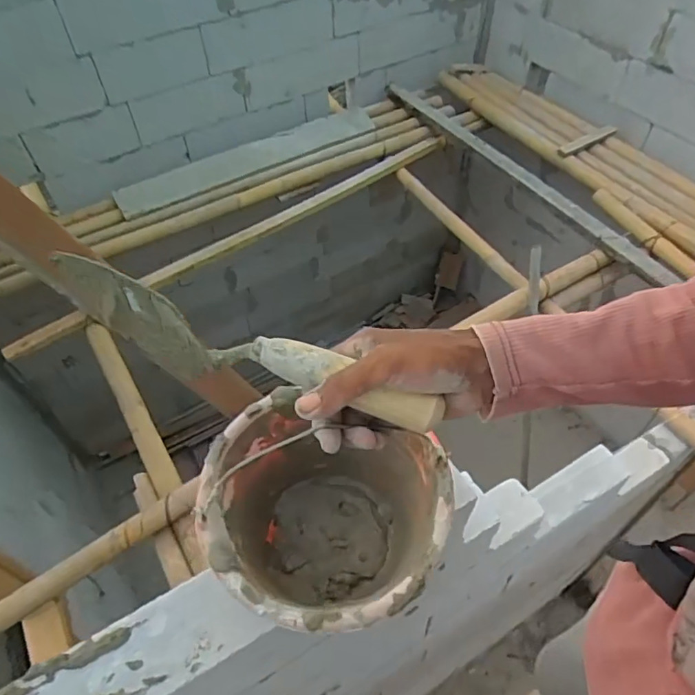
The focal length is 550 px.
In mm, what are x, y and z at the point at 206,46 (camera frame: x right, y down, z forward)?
(-542, -1153, 2107)

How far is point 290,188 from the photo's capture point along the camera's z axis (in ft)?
7.265

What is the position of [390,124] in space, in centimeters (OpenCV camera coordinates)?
(18.3, -94.8, 234.4)

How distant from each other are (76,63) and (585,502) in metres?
2.098

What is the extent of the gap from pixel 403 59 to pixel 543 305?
1.436 meters

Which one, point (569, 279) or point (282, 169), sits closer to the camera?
point (569, 279)

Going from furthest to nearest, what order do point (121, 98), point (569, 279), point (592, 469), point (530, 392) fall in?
point (121, 98)
point (569, 279)
point (592, 469)
point (530, 392)

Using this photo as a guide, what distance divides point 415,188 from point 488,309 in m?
0.776

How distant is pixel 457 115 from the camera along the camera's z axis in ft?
7.785

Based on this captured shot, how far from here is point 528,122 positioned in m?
2.291

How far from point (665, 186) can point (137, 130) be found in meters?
1.984

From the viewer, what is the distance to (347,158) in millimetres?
2287

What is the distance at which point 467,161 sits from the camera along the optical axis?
2.594 meters

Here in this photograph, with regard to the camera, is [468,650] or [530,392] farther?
[468,650]

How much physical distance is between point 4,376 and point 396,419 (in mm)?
2598

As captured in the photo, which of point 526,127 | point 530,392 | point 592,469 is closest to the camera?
point 530,392

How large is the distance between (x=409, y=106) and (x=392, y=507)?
6.807 feet

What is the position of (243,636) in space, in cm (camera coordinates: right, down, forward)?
(-11.2, 31.2, 59.4)

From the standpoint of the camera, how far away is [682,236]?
72.27 inches

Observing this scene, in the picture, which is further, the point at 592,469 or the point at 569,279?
the point at 569,279

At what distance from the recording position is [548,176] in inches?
81.78

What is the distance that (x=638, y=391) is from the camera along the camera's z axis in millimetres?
371

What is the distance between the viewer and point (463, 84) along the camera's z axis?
245.5cm
